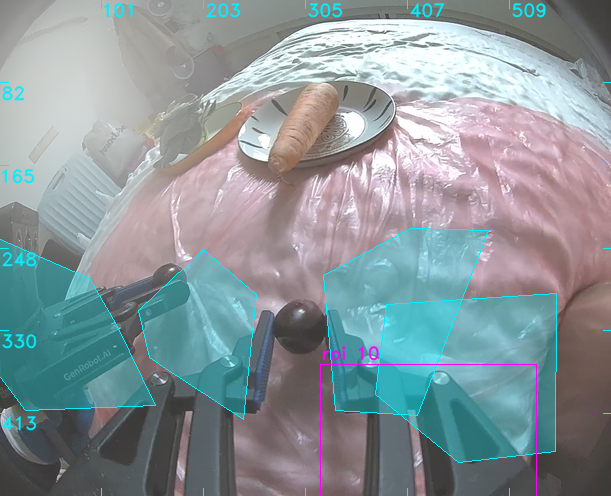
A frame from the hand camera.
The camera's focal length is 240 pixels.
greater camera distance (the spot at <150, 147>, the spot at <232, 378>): The spot at <150, 147>
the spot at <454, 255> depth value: 12 cm
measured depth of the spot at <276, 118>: 29 cm
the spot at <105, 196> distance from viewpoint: 91 cm
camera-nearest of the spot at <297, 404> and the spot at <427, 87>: The spot at <297, 404>
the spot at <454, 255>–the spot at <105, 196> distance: 141 cm
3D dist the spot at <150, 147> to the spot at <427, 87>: 162 cm
